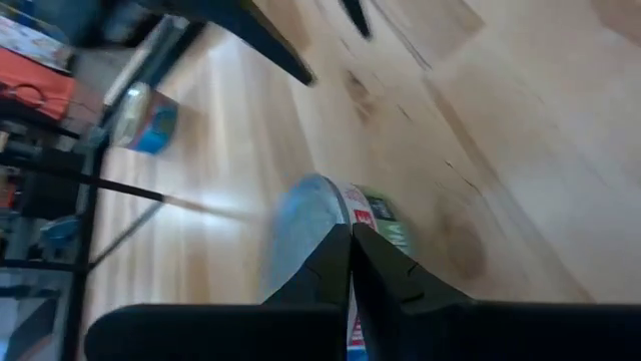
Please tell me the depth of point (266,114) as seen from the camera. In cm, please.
Roughly 28.6 centimeters from the viewpoint.
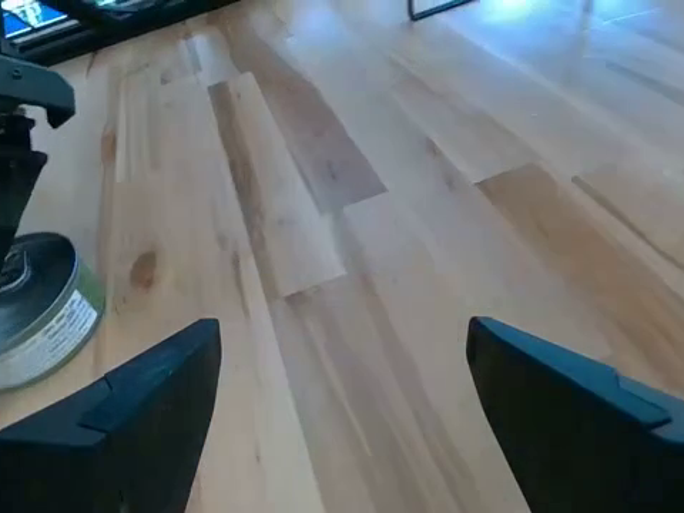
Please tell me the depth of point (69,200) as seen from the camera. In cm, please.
Roughly 33.5 centimeters from the viewpoint.
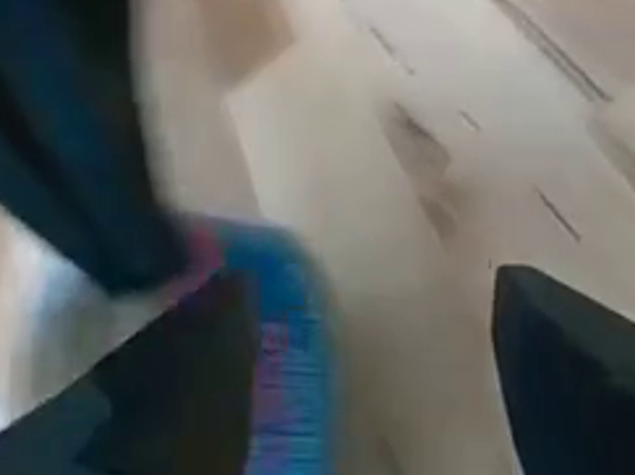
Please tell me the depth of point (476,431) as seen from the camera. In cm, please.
Roughly 18.2 centimeters from the viewpoint.
